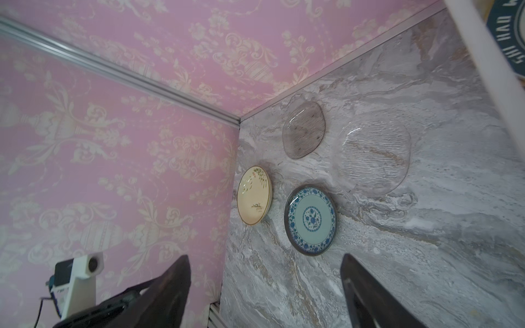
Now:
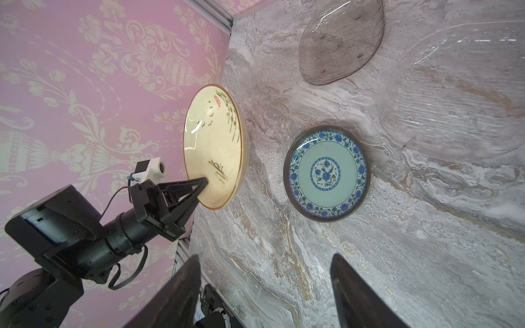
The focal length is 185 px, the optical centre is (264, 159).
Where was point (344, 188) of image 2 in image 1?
[325, 227]
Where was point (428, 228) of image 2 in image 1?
[379, 245]
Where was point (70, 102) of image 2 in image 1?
[138, 196]
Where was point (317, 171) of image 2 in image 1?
[307, 218]
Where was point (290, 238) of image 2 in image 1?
[297, 277]
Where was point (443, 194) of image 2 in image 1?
[381, 219]
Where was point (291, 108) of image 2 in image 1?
[284, 175]
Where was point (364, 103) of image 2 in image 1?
[326, 166]
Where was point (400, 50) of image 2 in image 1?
[338, 132]
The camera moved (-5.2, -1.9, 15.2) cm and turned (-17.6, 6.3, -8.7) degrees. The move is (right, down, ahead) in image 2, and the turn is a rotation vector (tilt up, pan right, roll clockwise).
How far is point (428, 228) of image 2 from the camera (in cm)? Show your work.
In image 1: (379, 245)
Lens distortion: small, but non-square pixels can throw off triangulation
Estimated depth ≈ 22.6 cm
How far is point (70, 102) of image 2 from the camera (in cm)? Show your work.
In image 1: (138, 196)
Lens distortion: small
Corrected for the turn = (138, 196) rotated by (17.6, -6.3, 8.7) degrees = (105, 117)
Parallax in x = 105 - 70 = 35 px
Pixels from centre = 105 - 264 = -159 px
Depth = (focal length · move right - pixels from centre · move ahead) / parallax = (185 · (-5.2) - (-159) · 15.2) / 35 = (-962 - (-2416.8)) / 35 = 1454.8 / 35 = 41.6 cm
